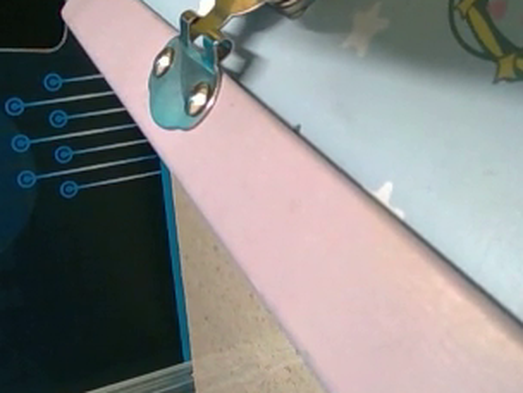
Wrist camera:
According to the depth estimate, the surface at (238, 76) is 8.9 centimeters from the camera.
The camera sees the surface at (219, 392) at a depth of 64.6 centimeters.
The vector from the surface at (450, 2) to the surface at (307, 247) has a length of 2.9 centimeters.
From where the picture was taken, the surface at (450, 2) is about 6.5 centimeters away.
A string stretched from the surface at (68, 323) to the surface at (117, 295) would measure 5.9 centimeters.
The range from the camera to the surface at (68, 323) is 72.3 centimeters.
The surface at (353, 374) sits 6.3 centimeters from the camera.
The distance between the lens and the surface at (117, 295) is 74.1 centimeters.
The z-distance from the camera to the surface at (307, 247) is 7.1 centimeters.
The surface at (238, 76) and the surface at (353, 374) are 4.3 centimeters apart.
